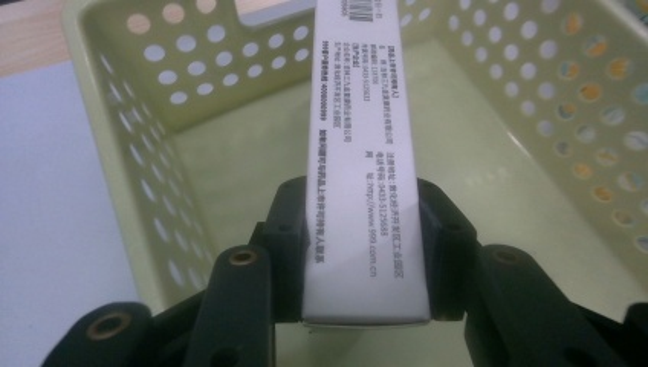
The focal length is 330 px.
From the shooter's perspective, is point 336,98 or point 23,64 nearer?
point 336,98

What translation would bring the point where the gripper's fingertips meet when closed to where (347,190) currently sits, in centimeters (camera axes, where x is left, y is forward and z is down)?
(0.5, -3.2, -0.5)

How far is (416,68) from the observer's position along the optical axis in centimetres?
22.5

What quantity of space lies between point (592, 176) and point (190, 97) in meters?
0.220

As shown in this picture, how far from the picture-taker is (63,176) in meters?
0.184

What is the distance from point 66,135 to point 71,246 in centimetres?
7.0

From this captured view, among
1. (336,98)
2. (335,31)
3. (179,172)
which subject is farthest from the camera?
(179,172)

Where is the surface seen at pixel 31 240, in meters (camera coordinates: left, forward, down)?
(0.151, 0.170, 0.030)

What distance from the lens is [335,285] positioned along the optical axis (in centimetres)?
6.9

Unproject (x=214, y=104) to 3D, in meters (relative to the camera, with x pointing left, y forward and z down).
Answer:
(0.063, 0.194, -0.046)

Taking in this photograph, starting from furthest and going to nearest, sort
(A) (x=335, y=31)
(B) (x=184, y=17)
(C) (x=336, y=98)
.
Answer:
(B) (x=184, y=17) → (A) (x=335, y=31) → (C) (x=336, y=98)

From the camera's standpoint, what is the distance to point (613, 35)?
0.470 feet

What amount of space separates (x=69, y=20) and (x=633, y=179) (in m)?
0.252

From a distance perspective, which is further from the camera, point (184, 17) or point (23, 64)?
point (23, 64)

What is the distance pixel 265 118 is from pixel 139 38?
79mm

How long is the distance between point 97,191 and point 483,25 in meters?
0.244

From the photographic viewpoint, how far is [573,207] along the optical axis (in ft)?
0.621

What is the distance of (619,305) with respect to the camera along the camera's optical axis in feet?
0.560

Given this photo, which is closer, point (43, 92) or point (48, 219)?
point (48, 219)

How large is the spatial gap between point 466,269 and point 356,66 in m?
0.073

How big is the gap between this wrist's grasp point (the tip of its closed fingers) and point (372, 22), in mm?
72

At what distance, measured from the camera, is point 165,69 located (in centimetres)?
16.1

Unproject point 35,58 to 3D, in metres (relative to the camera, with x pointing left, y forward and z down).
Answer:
(0.191, 0.219, -0.083)

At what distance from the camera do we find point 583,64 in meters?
0.157

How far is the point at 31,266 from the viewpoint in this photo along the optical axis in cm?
16.5

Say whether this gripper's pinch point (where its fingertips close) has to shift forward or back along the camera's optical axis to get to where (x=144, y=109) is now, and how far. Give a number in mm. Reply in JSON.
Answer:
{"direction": "forward", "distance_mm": 41}

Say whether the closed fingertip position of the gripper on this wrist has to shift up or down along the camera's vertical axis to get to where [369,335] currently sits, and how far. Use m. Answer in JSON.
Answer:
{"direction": "down", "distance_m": 0.068}
